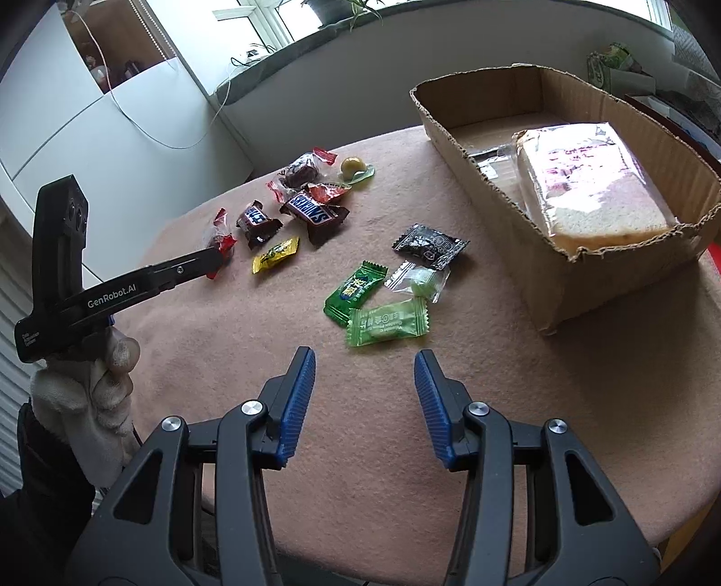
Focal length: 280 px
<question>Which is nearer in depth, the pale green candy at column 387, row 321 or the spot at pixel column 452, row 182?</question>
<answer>It looks like the pale green candy at column 387, row 321 is nearer.</answer>
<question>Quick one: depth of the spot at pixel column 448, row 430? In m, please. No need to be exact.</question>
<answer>It's about 0.07 m away.</answer>
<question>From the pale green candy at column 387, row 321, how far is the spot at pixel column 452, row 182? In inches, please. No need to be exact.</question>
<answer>Roughly 5 in.</answer>
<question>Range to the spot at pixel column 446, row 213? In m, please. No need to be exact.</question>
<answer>0.20 m or so.</answer>
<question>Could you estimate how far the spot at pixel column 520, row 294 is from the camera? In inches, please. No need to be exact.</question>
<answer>Somewhere near 5 in.</answer>
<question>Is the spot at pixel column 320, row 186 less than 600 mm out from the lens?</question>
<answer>yes</answer>
